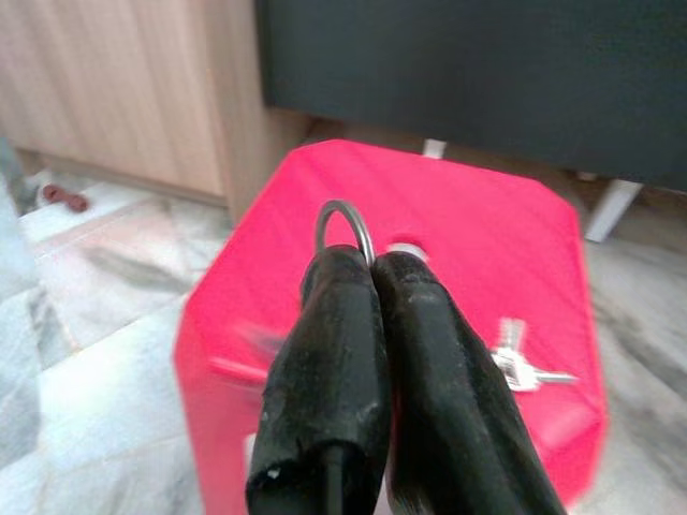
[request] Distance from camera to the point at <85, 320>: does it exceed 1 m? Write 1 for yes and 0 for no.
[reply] 0
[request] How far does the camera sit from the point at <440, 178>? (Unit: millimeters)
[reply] 391 mm.
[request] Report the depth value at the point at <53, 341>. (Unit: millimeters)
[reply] 760 mm.
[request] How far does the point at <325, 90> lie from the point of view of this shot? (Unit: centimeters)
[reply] 85.1 cm.
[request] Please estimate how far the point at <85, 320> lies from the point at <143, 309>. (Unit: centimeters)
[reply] 10.0 cm.
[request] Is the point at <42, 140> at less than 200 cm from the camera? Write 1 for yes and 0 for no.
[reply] 1
